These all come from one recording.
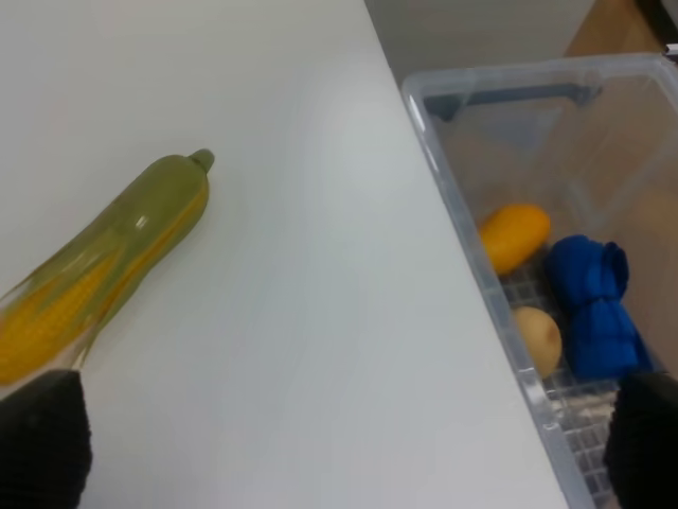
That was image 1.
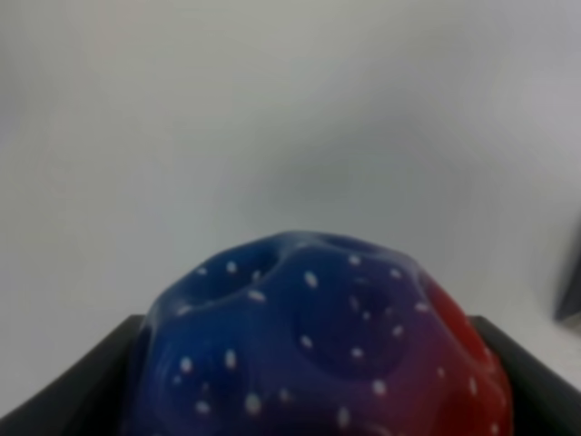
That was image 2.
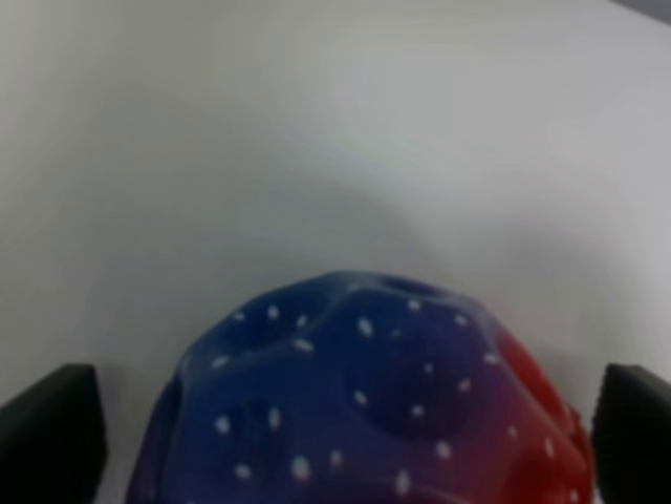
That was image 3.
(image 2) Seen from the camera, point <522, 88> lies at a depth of 300 mm.
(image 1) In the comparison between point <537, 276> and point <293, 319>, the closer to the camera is point <293, 319>.
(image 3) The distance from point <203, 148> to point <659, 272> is 103 mm.
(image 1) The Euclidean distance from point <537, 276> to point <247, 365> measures 460 mm.
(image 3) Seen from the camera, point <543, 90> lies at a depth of 143 mm.
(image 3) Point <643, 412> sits 100 mm from the camera.
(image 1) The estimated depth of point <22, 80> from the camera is 501 mm.
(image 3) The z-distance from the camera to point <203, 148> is 140 mm.
